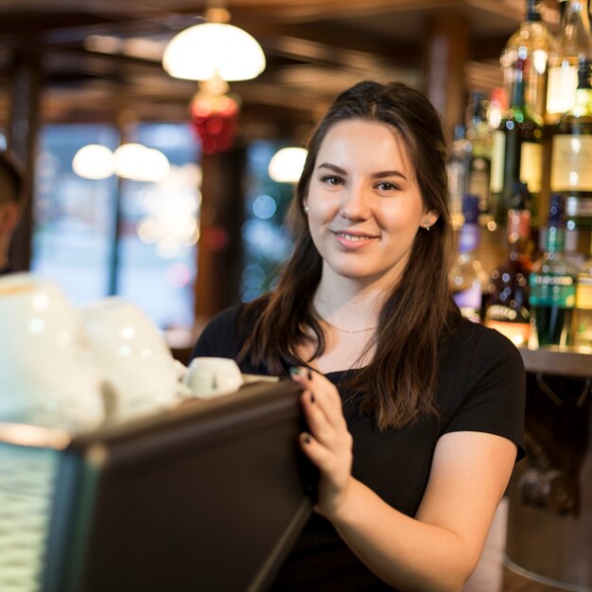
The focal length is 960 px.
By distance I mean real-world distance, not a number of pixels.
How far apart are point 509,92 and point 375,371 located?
93 cm

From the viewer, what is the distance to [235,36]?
14.2 ft

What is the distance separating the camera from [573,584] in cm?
185

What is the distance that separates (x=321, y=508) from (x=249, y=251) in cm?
936

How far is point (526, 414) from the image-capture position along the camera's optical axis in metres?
1.92

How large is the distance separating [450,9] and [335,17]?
790 millimetres

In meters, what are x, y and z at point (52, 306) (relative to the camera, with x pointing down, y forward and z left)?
(0.01, 0.69, 0.17)

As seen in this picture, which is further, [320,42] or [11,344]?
[320,42]

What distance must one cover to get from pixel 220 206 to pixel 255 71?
579 cm

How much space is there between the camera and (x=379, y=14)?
561 cm

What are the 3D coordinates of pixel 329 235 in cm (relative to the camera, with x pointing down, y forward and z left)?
(-9, 146, -5)

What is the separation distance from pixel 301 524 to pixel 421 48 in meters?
5.36

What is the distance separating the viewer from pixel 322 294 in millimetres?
1632

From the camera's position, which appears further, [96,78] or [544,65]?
[96,78]

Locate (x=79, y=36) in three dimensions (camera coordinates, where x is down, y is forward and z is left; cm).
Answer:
(-171, 635, 143)

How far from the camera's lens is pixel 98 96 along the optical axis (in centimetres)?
928

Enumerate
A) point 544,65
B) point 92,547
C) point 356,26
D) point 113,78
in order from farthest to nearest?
point 113,78
point 356,26
point 544,65
point 92,547

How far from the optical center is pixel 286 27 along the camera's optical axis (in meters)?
5.86

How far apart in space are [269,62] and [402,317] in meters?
6.11

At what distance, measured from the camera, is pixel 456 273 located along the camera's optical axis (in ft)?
7.09

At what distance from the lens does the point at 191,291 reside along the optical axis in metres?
10.5

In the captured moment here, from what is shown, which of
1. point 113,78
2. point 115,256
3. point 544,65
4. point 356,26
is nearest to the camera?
point 544,65

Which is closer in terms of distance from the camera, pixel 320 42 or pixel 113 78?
pixel 320 42
